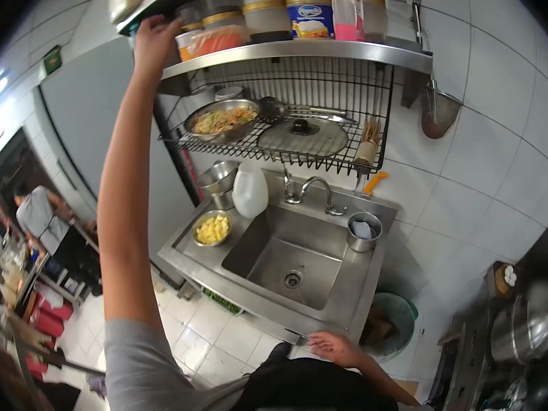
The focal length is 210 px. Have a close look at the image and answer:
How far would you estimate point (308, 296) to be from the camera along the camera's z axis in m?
1.02

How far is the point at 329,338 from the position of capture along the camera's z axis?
43.0cm

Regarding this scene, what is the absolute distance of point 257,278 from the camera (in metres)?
1.16

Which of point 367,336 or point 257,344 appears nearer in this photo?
point 367,336

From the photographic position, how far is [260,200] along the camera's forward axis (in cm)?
99.9

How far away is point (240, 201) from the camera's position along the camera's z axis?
0.95 m

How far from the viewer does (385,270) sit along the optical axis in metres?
0.99

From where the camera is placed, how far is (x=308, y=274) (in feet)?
3.53

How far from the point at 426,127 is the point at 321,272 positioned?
867 millimetres

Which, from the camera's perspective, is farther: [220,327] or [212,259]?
[220,327]

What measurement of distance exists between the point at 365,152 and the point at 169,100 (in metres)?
0.81

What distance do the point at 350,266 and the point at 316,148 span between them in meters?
0.50

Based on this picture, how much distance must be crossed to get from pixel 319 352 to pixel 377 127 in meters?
0.62

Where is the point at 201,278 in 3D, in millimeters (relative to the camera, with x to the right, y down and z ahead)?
(-302, 299, 801)

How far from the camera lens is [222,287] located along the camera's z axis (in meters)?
0.76

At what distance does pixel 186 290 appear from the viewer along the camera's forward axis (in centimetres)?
139.9

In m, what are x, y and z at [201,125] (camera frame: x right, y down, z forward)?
(-0.235, -0.259, 0.617)

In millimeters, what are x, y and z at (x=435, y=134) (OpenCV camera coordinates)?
(435, -199, 421)

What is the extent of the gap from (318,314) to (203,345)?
1066mm

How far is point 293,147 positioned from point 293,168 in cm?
38.3
